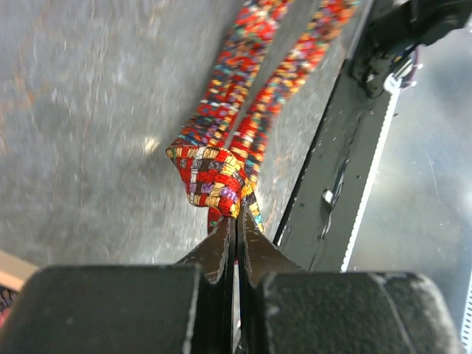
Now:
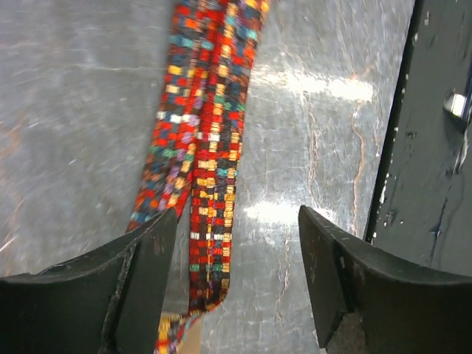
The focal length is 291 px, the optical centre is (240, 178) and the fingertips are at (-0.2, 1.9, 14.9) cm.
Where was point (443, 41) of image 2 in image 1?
[326, 158]
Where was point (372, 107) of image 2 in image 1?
[285, 180]
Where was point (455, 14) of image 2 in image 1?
[333, 146]
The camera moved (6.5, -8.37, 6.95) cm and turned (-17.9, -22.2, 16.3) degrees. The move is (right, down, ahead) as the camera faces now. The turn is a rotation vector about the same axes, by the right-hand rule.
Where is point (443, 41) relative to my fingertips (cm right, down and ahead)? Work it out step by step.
Same point in image 1: (326, 158)
Lens distortion: small
Corrected for the turn = (326, 158) rotated by (17.9, 22.2, -16.3) degrees = (461, -8)
Disparity in y = -8 - 41 = -49 px
Pixels from centre = -8 - 178 = -186 px
Depth = (focal length * move down - pixels from centre * move ahead) / disparity = (291 * (-8.37) - (-186) * 6.95) / (-49) = (-2435.67 - (-1292.7)) / (-49) = -1142.97 / (-49) = 23.3 cm
Right of the camera ≈ 16.5 cm
Down from the camera ≈ -11.1 cm
Offset = (right, down, depth) - fingertips = (16.5, -11.1, 23.3) - (-0.2, 1.9, 14.9) = (16.7, -13.0, 8.4) cm
Would closing now pinch that exact spot? no
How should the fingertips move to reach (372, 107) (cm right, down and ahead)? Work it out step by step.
Same point in image 1: (285, 180)
Lens distortion: small
Corrected for the turn = (285, 180) rotated by (17.9, 22.2, -16.3) degrees = (405, 44)
Disparity in y = 44 - 107 = -63 px
Pixels from centre = 44 - 178 = -134 px
Depth = (focal length * move down - pixels from centre * move ahead) / disparity = (291 * (-8.37) - (-134) * 6.95) / (-63) = (-2435.67 - (-931.3)) / (-63) = -1504.37 / (-63) = 23.9 cm
Right of the camera = (x - centre x) * depth / focal length = (372 - 240) * 23.9 / 291 = 10.8 cm
Down from the camera = (y - centre y) * depth / focal length = (107 - 178) * 23.9 / 291 = -5.8 cm
Offset = (right, down, depth) - fingertips = (10.8, -5.8, 23.9) - (-0.2, 1.9, 14.9) = (11.0, -7.7, 9.0) cm
Would closing now pinch that exact spot? no
